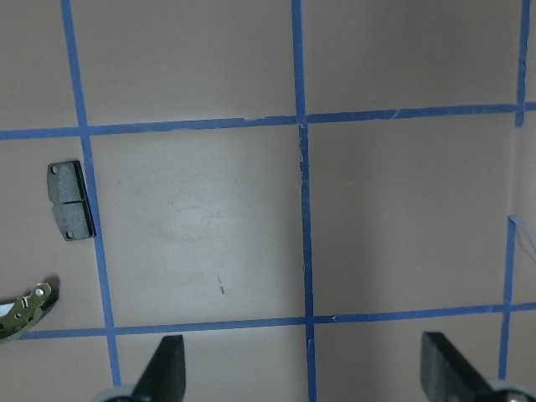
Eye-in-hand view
1. Given the gripper's current pointing direction, how far ahead of the fingertips is the shoe at x=25, y=306?
The shoe at x=25, y=306 lies ahead of the gripper tips, along the gripper axis, by 27.0 centimetres.
2. Is the shoe at x=25, y=306 sitting left or right of the fingertips?
Relative to the end effector, the shoe at x=25, y=306 falls on the left.
